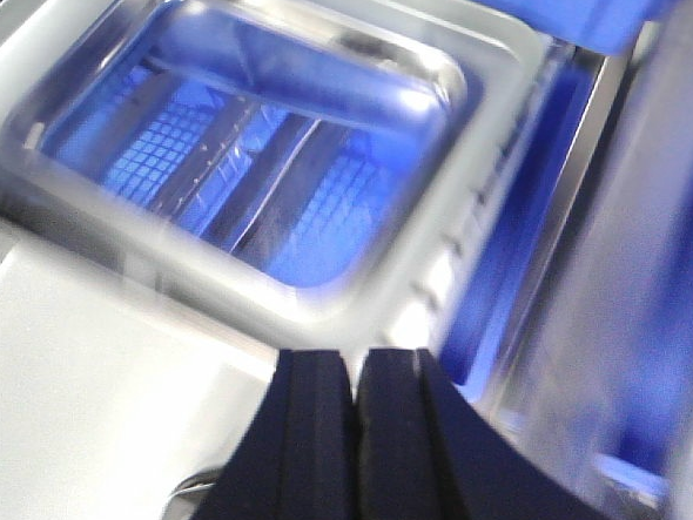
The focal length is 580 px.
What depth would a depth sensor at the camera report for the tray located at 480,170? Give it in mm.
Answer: 319 mm
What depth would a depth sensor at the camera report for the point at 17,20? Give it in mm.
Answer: 363 mm
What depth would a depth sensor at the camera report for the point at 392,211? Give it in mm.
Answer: 338 mm
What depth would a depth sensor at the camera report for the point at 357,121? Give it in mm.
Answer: 416 mm
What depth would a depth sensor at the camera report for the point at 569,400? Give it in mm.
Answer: 286 mm
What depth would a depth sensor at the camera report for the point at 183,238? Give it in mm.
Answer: 310 mm
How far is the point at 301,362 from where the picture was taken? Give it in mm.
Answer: 109 mm
